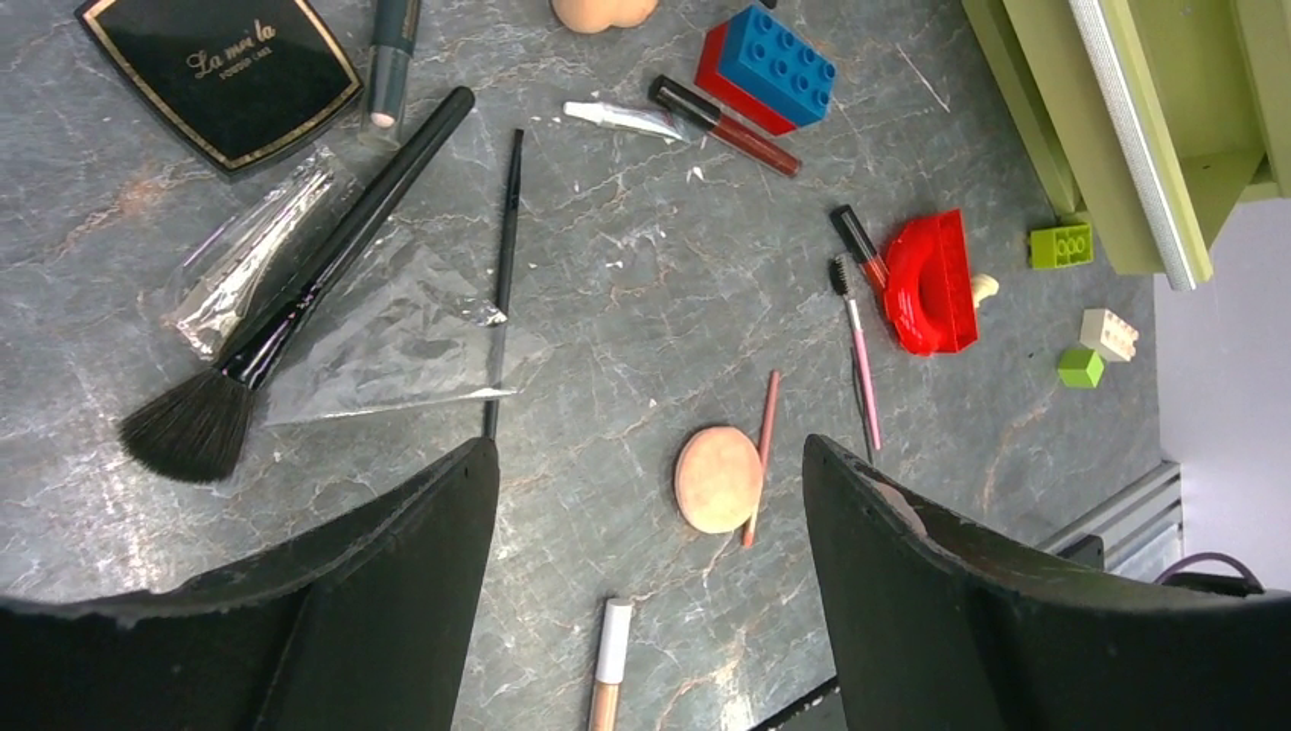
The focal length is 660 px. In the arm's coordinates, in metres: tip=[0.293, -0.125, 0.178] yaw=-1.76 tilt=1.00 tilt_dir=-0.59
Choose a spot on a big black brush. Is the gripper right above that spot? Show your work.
Big black brush: pixel (186, 433)
Where the gripper would land: (452, 412)
Offset right in the picture ≈ -0.096 m
Offset up in the picture ≈ -0.003 m
Picture right, in the arm's axes = (cos(yaw), sin(yaw)) = (cos(-1.76), sin(-1.76)) = (-0.188, -0.982)
Picture up, in the arm's axes = (-sin(yaw), cos(yaw)) = (0.982, -0.188)
Move = offset right · picture right + offset up · picture up = -0.096 · (-0.188, -0.982) + (-0.003) · (0.982, -0.188) = (0.015, 0.095) m
New position = tip + move = (0.293, -0.125) + (0.015, 0.095) = (0.308, -0.030) m
Distance to move = √(0.015² + 0.095²) = 0.096 m
Lined up (within 0.02 m)? 0.096 ≥ 0.02, so no
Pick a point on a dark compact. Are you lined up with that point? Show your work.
Dark compact: pixel (235, 64)
Where the gripper would land: (452, 412)
Offset right in the picture ≈ -0.081 m
Offset up in the picture ≈ 0.126 m
Picture right, in the arm's axes = (cos(yaw), sin(yaw)) = (cos(-1.76), sin(-1.76)) = (-0.188, -0.982)
Picture up, in the arm's axes = (-sin(yaw), cos(yaw)) = (0.982, -0.188)
Move = offset right · picture right + offset up · picture up = -0.081 · (-0.188, -0.982) + 0.126 · (0.982, -0.188) = (0.139, 0.056) m
New position = tip + move = (0.293, -0.125) + (0.139, 0.056) = (0.432, -0.069) m
Distance to move = √(0.139² + 0.056²) = 0.150 m
Lined up (within 0.02 m)? 0.150 ≥ 0.02, so no
